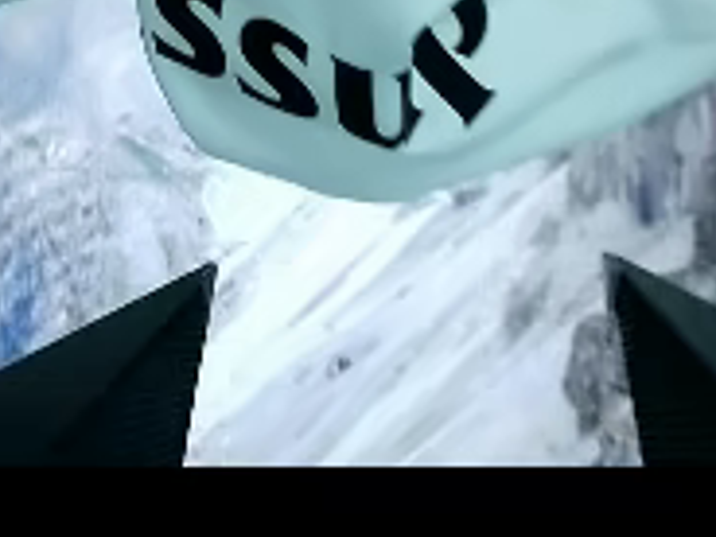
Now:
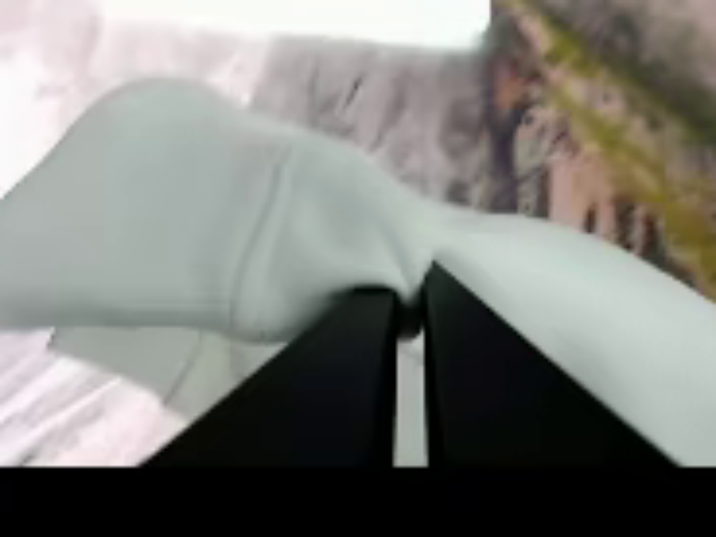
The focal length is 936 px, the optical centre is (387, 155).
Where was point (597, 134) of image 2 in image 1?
out of view
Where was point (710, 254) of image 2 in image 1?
out of view
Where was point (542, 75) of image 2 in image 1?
out of view
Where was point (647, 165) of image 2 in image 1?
out of view
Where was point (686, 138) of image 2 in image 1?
out of view
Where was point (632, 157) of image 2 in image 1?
out of view
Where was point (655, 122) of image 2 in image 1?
out of view
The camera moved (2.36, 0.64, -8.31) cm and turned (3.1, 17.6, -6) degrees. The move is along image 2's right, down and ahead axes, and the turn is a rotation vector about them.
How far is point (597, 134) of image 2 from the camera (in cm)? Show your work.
Same point in image 1: out of view, so can't triangulate
Depth by eye ≈ 51.9 cm
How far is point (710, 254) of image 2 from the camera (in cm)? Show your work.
Same point in image 1: out of view, so can't triangulate
Depth by eye ≈ 54.3 cm
